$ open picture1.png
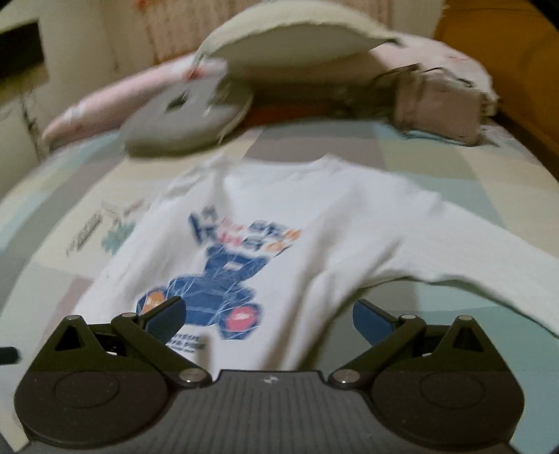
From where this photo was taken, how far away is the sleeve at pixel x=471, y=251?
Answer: 23.2 cm.
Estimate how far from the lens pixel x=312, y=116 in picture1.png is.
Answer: 55.6 cm.
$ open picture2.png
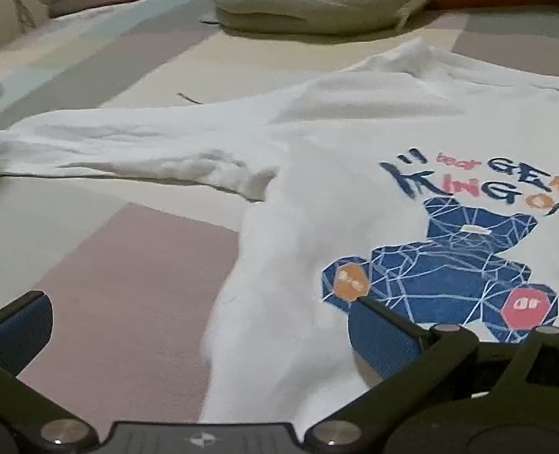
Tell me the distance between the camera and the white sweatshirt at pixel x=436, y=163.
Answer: 28.2 cm.
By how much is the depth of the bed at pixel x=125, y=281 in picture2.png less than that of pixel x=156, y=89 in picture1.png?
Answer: 39.0 cm.
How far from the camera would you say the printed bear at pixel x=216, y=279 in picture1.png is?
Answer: 22.5 cm.
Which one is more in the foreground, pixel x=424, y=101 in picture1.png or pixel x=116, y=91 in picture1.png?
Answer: Pixel x=424, y=101 in picture1.png.
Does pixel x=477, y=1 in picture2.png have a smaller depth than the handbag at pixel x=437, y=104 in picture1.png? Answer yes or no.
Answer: No.
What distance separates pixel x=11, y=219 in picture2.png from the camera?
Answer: 33.6 cm.
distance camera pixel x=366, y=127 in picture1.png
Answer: 48.1 cm.
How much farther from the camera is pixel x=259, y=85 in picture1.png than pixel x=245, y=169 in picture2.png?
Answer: 28.5 cm.
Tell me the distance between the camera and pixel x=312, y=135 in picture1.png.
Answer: 47.2 cm.
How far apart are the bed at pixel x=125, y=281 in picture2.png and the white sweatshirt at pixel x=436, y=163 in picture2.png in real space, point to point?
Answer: 20.4 cm.
